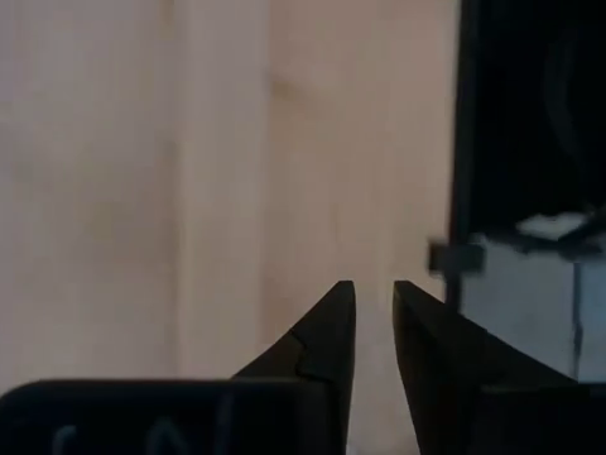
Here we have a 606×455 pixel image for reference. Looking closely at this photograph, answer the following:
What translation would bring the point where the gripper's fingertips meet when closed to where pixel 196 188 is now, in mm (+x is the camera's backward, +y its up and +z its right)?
(-115, 41, -76)

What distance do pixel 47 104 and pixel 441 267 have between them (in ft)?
0.852

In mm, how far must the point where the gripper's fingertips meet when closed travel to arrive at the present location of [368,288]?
175

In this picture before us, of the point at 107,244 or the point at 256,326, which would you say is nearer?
the point at 107,244

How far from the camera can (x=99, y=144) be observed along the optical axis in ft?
0.661

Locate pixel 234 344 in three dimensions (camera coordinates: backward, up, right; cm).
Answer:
(-23.9, -6.7, -3.9)

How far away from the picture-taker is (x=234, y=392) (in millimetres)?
35

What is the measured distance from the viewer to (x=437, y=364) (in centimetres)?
6.7

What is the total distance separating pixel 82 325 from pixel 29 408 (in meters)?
0.191

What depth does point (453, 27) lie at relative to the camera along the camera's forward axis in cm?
29.8

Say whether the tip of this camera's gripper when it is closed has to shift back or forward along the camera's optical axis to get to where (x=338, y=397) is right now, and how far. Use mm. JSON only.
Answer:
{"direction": "back", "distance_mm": 44}

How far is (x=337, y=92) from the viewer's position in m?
0.257

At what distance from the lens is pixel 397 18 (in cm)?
27.4

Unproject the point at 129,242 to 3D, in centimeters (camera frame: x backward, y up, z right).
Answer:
(-21.0, -0.7, -8.6)

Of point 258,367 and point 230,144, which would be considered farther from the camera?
point 230,144

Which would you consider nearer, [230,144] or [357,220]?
[230,144]

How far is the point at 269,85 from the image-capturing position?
23.7 centimetres

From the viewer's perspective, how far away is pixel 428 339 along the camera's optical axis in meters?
0.071

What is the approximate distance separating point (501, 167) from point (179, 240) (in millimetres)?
255

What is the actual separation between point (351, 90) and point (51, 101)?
163 millimetres

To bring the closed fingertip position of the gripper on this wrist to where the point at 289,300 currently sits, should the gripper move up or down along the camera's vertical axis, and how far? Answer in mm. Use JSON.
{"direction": "down", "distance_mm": 24}

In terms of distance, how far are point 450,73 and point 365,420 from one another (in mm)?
262

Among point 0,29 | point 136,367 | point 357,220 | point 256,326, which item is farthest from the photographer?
point 357,220

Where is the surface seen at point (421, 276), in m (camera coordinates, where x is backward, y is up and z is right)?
(-0.302, -0.037, 0.089)

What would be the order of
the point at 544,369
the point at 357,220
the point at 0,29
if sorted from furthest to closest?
1. the point at 357,220
2. the point at 0,29
3. the point at 544,369

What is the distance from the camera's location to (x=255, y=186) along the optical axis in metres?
0.238

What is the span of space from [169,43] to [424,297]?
188mm
